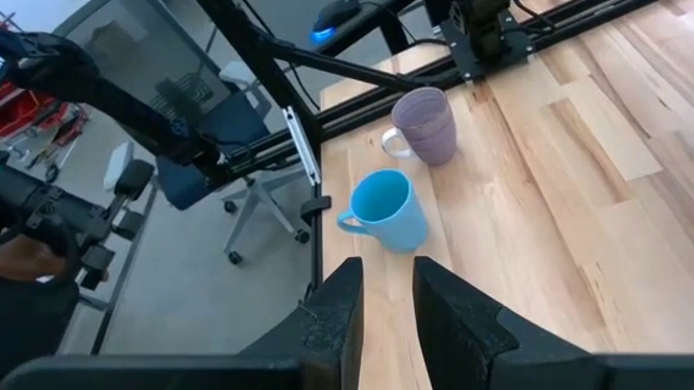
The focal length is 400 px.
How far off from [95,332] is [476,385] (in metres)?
2.56

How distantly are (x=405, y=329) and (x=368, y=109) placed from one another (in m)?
0.45

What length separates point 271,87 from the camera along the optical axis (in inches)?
28.09

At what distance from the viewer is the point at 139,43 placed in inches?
65.30

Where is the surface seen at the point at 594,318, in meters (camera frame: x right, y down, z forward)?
(0.263, 0.131, 0.408)

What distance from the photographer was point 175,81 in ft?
5.78

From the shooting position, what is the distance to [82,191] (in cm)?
336.2

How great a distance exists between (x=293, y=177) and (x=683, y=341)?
1.76 meters

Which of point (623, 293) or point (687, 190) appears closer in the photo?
point (623, 293)

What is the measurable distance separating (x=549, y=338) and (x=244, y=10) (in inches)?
27.74

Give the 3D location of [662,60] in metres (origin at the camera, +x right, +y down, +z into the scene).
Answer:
(0.453, -0.193, 0.557)

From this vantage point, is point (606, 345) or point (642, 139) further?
point (642, 139)

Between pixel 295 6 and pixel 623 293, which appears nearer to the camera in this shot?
pixel 623 293

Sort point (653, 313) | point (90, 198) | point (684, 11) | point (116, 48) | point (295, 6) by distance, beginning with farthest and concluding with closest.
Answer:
point (90, 198) > point (116, 48) > point (295, 6) > point (684, 11) > point (653, 313)

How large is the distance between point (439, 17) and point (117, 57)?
1.34 m

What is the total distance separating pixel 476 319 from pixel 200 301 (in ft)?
6.71

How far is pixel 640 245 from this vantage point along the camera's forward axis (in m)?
0.43

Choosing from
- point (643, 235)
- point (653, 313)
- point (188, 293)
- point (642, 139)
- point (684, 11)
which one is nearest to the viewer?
point (653, 313)

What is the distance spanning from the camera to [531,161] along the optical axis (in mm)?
560

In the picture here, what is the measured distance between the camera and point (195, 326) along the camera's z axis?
1836 millimetres

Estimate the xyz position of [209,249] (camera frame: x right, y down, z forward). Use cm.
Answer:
(-73.7, 29.2, 212.7)

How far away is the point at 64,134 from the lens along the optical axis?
4182 millimetres

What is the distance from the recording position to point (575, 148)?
54.1cm
